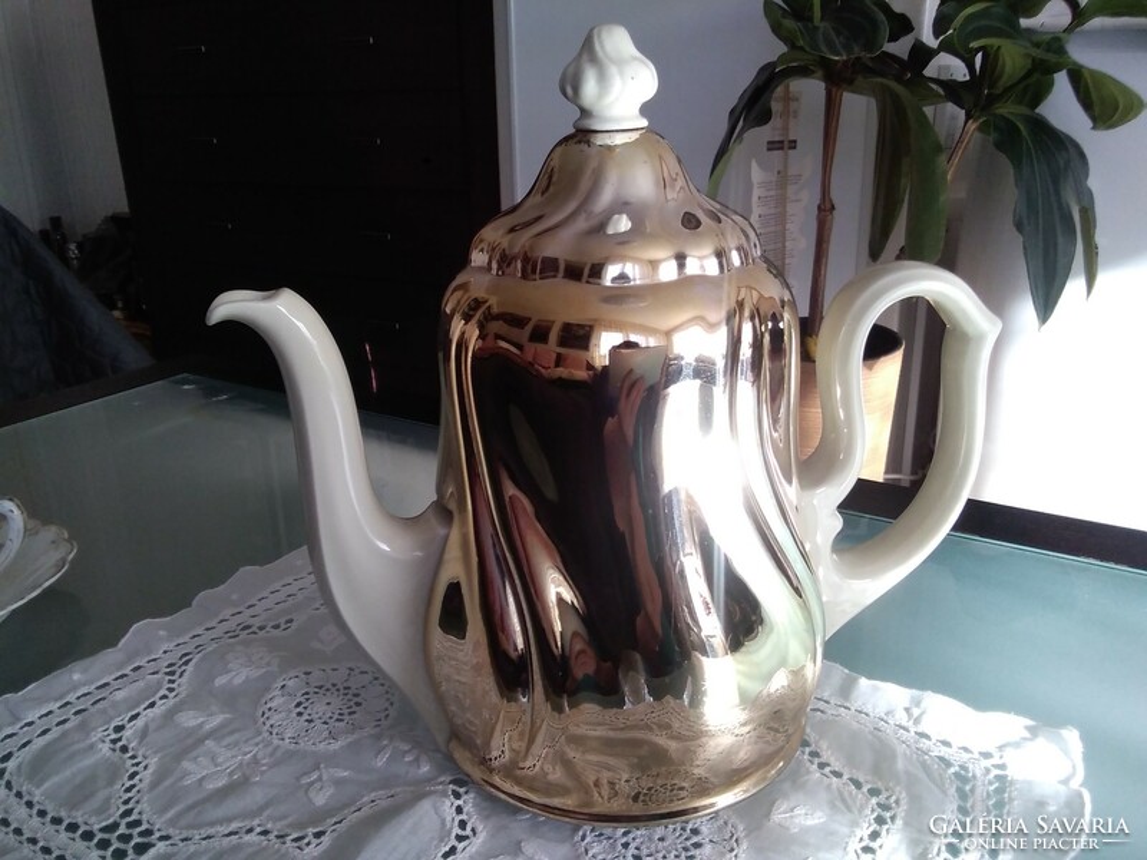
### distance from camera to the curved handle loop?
0.446 meters.

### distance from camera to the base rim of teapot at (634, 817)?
0.414 meters.

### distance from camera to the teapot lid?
0.400 meters.

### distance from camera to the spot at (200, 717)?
0.479 meters.

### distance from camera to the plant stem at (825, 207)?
0.818 meters.

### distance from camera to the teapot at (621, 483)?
0.393 meters.

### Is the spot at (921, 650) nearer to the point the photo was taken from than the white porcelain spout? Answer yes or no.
No.

